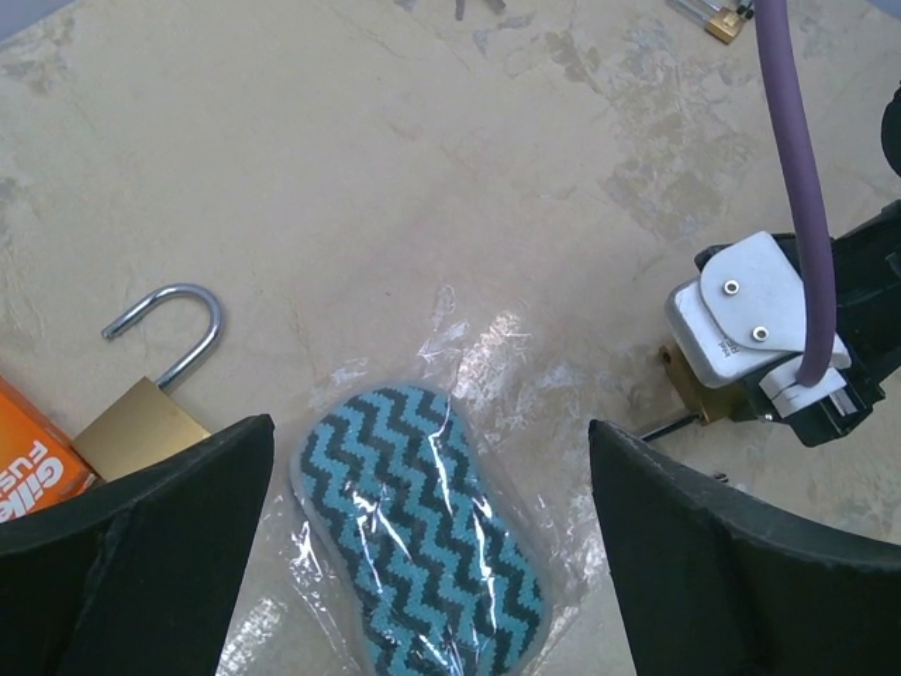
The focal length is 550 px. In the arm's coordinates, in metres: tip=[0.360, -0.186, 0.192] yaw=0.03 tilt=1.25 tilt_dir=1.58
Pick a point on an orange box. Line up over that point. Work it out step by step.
Orange box: at (42, 472)
Going straight down, the gripper lands at: (418, 495)
Offset right in the image ≈ -0.187 m
Offset up in the image ≈ 0.013 m
Image right, in the arm's axes = (cos(yaw), sin(yaw)) = (cos(0.03), sin(0.03)) = (1.000, 0.030)
Image up, in the arm's axes = (-sin(yaw), cos(yaw)) = (-0.030, 1.000)
Move = offset right × image right + offset up × image up = -0.187 × (1.000, 0.030) + 0.013 × (-0.030, 1.000) = (-0.187, 0.007) m
Target = tip + move = (0.360, -0.186) + (-0.187, 0.007) = (0.173, -0.179) m
Length of the move = √((-0.187)² + 0.007²) = 0.187 m
Lined up before moving (within 0.02 m)? 0.187 ≥ 0.02, so no
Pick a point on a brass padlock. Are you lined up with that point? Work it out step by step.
Brass padlock: at (142, 430)
Going straight down, the gripper lands at: (418, 495)
Offset right in the image ≈ -0.148 m
Offset up in the image ≈ 0.037 m
Image right, in the arm's axes = (cos(yaw), sin(yaw)) = (cos(0.03), sin(0.03)) = (1.000, 0.030)
Image up, in the arm's axes = (-sin(yaw), cos(yaw)) = (-0.030, 1.000)
Move = offset right × image right + offset up × image up = -0.148 × (1.000, 0.030) + 0.037 × (-0.030, 1.000) = (-0.149, 0.033) m
Target = tip + move = (0.360, -0.186) + (-0.149, 0.033) = (0.211, -0.153) m
Length of the move = √((-0.149)² + 0.033²) = 0.153 m
Lined up (within 0.02 m)? 0.153 ≥ 0.02, so no
